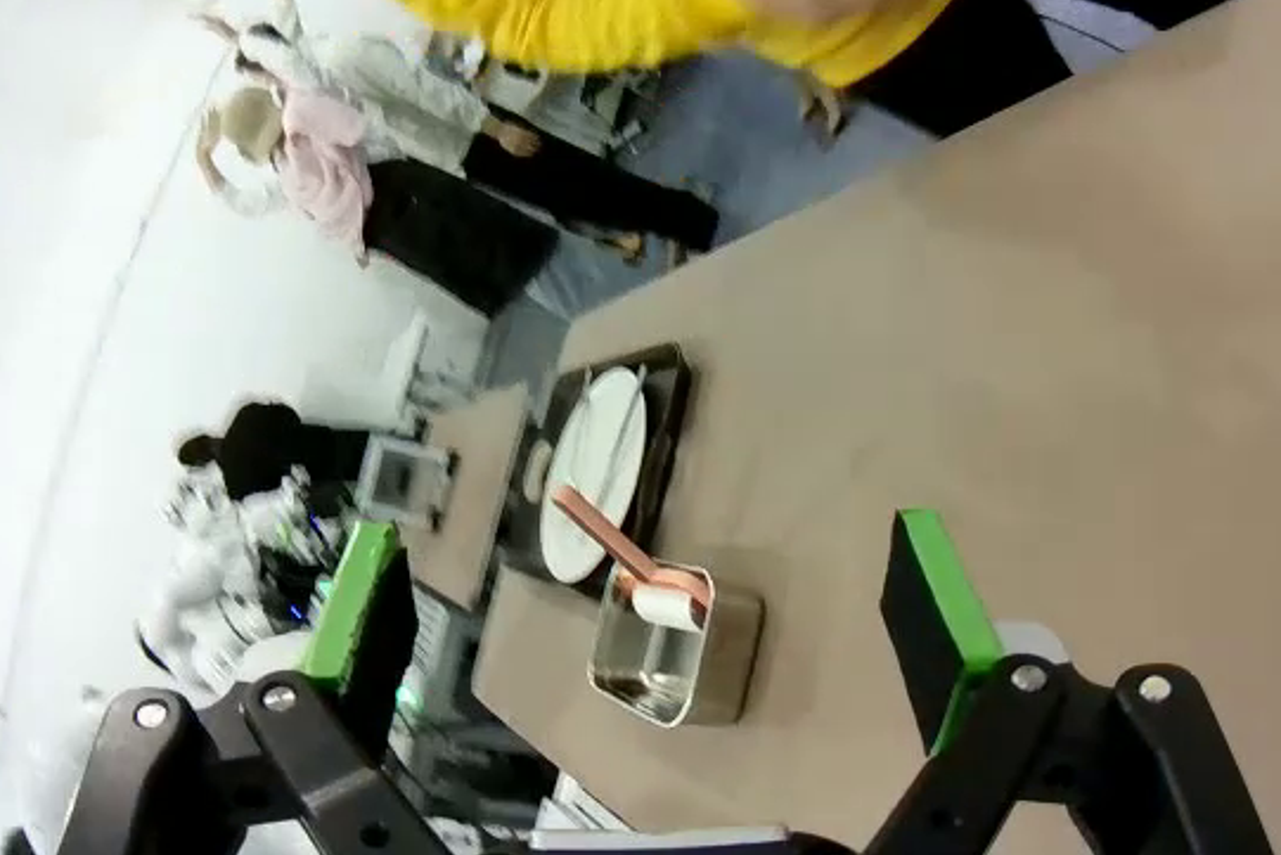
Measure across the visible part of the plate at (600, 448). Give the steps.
True span ≈ 25.9 cm
Edge pixels: (565, 583), (619, 367)
Span in pixels = √((619 - 565)² + (583 - 367)²) = 223 px
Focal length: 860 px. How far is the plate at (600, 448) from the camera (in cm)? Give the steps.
Depth = focal length × true span / span in pixels = 860 × 25.9 / 223 = 99.9 cm
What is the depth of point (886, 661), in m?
0.500
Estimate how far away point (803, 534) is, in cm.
62.7
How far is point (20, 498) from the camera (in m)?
3.404
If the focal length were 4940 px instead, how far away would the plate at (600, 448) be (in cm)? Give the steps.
Depth = focal length × true span / span in pixels = 4940 × 25.9 / 223 = 573.7 cm
